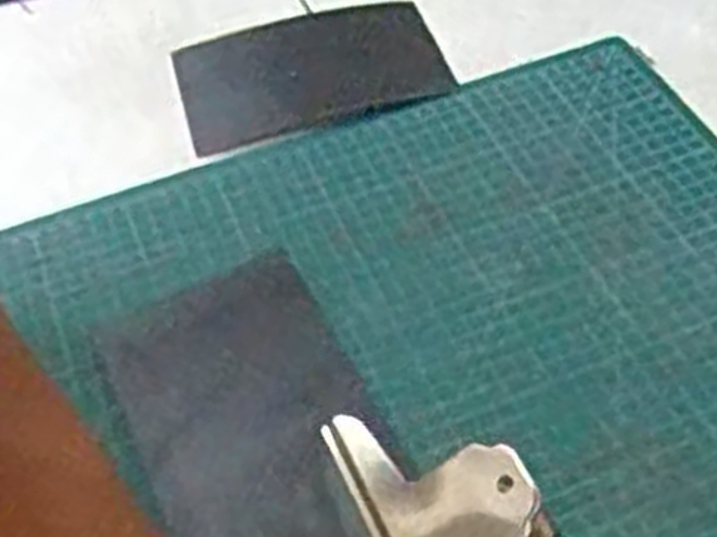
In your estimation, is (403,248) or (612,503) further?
(403,248)

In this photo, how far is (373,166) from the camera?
611mm

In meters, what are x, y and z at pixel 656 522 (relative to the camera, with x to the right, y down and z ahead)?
(0.121, 0.103, 0.453)

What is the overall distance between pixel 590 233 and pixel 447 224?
2.87 inches

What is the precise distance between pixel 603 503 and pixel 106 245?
0.287 metres

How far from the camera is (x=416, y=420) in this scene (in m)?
0.499

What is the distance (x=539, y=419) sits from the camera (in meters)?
0.491

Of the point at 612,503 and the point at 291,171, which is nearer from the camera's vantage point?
the point at 612,503

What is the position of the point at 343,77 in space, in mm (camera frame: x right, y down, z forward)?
(-9, -115, 668)

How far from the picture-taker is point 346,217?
586 millimetres

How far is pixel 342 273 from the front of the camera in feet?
1.825

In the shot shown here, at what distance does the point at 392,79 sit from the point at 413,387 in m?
0.226

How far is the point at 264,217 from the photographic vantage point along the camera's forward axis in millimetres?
587

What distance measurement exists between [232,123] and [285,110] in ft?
0.107

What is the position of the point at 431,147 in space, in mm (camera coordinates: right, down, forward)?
(40, -67, 615)

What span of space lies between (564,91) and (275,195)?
178 millimetres

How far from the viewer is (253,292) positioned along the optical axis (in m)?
0.552

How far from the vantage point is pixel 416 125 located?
629 millimetres

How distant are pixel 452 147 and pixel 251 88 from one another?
0.137m

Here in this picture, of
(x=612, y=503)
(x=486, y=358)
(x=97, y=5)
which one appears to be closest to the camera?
(x=612, y=503)

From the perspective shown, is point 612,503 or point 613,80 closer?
point 612,503

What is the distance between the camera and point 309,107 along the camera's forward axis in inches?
25.82

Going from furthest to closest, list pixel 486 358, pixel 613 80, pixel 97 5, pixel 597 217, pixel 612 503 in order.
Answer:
pixel 97 5 > pixel 613 80 > pixel 597 217 > pixel 486 358 > pixel 612 503
